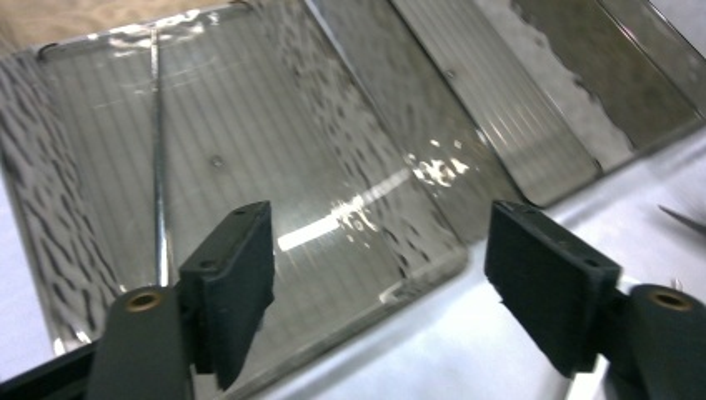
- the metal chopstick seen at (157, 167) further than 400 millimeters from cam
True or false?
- false
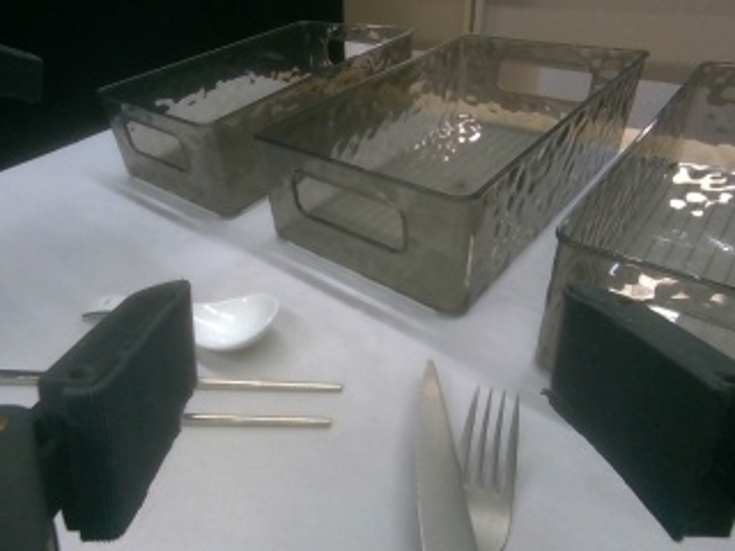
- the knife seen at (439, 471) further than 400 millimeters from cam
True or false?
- false
